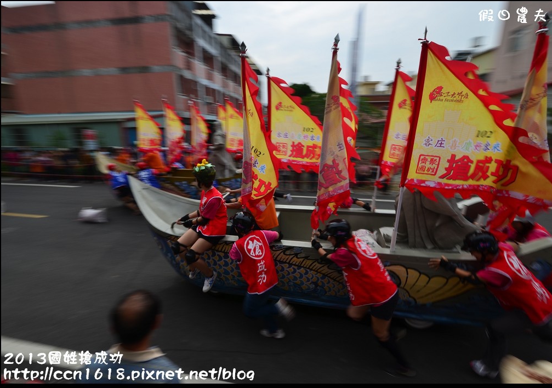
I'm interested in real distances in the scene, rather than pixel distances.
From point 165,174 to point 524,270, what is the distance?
7900mm

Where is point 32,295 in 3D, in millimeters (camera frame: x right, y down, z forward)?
(-3439, 1433, 3967)

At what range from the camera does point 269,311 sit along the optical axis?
292 cm

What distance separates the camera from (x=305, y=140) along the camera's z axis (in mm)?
4759

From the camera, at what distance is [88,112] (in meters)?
18.7

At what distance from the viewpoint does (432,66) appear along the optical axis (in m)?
2.55

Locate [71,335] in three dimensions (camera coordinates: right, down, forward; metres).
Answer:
(-2.33, 1.61, 3.20)

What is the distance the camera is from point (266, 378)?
267 cm

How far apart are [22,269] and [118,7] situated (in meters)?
19.2

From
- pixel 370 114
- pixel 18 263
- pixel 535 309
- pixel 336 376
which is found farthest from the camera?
pixel 370 114

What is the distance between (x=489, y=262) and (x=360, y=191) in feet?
27.3

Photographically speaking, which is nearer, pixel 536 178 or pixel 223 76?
pixel 536 178

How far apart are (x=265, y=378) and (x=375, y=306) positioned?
4.10 feet

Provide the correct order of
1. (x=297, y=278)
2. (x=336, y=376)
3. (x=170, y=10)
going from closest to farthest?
(x=336, y=376) < (x=297, y=278) < (x=170, y=10)

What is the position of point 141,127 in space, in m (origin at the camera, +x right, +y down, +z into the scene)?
(-4.26, -2.09, 8.87)

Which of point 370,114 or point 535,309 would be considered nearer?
point 535,309

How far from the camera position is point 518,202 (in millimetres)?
2592

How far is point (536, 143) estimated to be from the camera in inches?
100

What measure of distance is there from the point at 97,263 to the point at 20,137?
17.4 metres

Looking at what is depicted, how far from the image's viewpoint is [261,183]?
3.33 m

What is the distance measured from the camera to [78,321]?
3.44m

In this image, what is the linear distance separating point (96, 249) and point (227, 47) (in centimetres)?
2740

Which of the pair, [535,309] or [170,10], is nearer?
[535,309]
